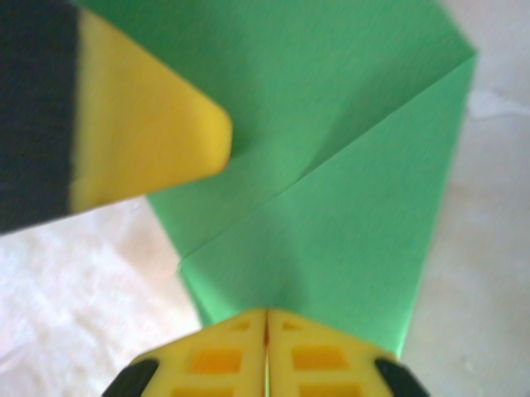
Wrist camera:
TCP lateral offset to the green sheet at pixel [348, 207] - right: 0.9 inches
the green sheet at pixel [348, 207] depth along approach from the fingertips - 0.5 inches
